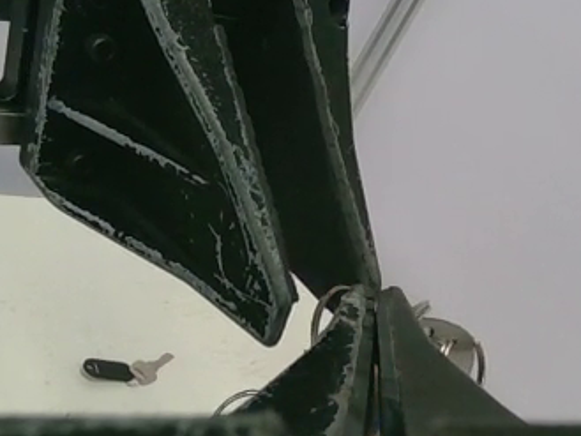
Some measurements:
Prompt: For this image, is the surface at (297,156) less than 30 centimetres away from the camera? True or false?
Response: true

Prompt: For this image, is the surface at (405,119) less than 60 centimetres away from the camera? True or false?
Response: false

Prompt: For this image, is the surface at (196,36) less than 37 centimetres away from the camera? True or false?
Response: true

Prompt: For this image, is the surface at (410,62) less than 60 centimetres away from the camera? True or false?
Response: false

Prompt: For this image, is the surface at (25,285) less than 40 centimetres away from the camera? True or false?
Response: false

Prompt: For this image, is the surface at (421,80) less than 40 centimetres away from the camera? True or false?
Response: false

